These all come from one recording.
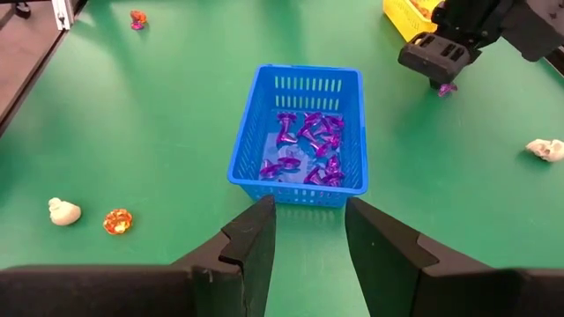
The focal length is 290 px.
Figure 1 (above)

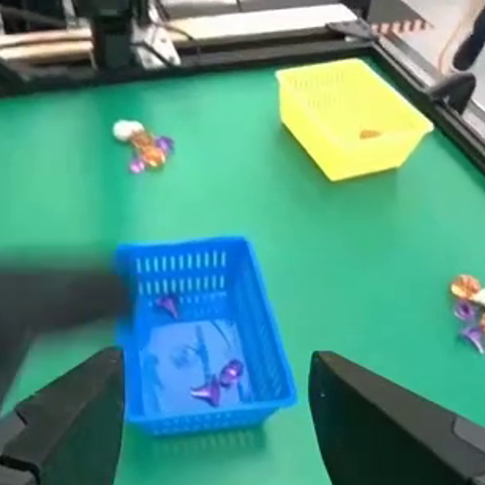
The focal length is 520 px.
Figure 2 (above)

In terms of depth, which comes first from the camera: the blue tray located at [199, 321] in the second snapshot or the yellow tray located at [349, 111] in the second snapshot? It's the blue tray.
